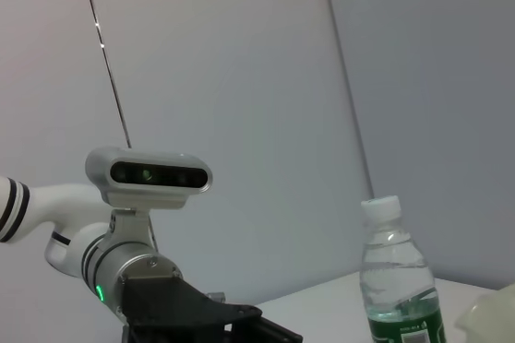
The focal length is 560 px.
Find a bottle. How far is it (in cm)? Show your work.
Pixel: (401, 302)
Endpoints: (367, 313), (437, 299)
Apparent size = √((437 − 367)² + (313 − 299)²) = 71 px
Real size ≈ 5.7 cm
Distance from the camera = focal length × real size / apparent size = 560 × 5.7 / 71 = 45.0 cm
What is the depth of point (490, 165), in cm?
69.6
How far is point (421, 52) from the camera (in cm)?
76.5
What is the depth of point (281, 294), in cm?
93.1
